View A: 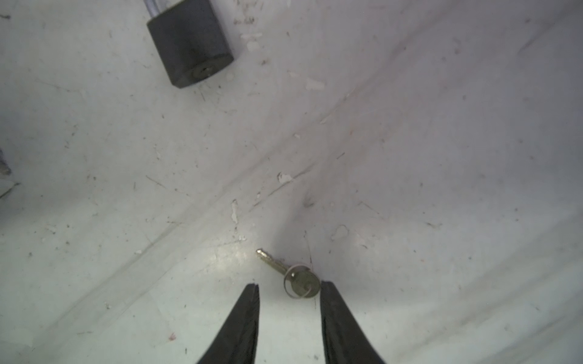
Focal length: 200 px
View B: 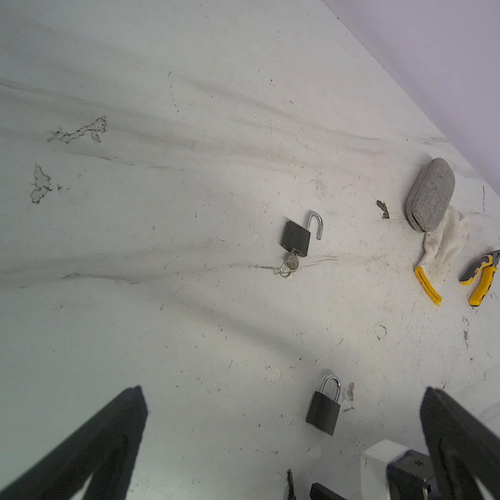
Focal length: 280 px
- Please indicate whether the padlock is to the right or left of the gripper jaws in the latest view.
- right
